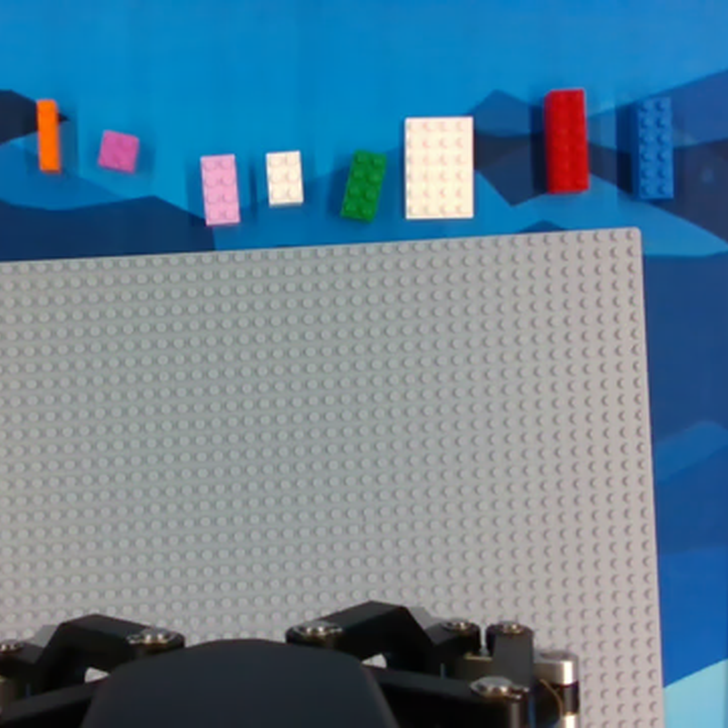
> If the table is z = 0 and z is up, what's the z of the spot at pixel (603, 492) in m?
0.000
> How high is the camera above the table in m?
0.448
